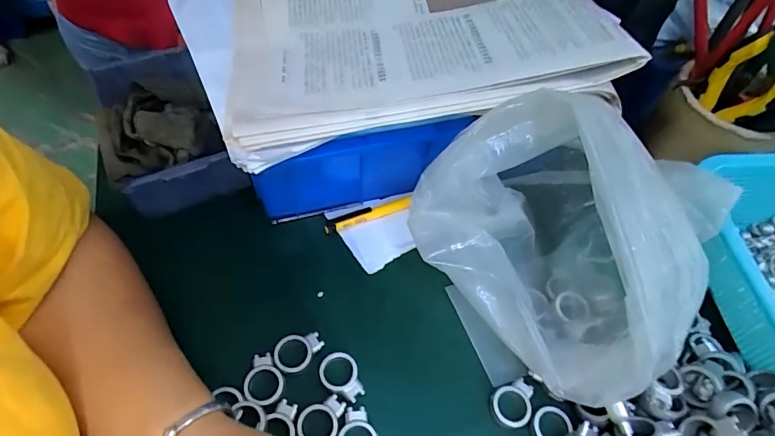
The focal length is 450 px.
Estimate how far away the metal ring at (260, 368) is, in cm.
29.7
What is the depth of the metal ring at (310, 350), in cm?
31.0
